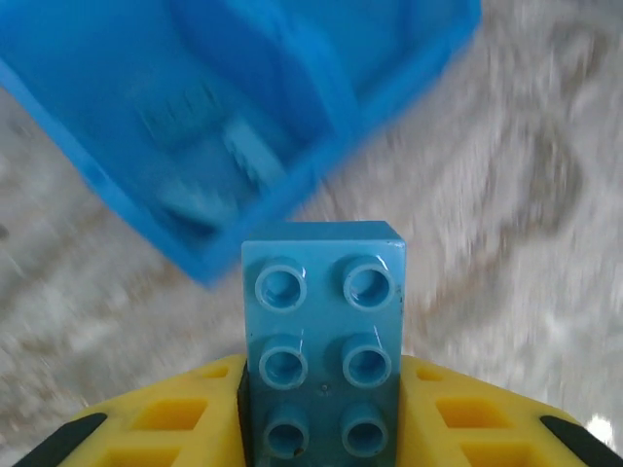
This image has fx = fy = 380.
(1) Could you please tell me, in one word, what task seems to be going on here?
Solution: Sorting
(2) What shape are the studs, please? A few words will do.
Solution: Round, hollow cylinders
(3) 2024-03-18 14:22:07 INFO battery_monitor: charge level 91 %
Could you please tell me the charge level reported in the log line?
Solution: 91 %
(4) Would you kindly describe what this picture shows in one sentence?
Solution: A yellow gripper holds a blue toy brick with round studs above a mottled grey and brown surface, near a blue bin with a few blue pieces inside.
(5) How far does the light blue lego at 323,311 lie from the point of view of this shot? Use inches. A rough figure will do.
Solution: It's roughly 3 inches from the lens.
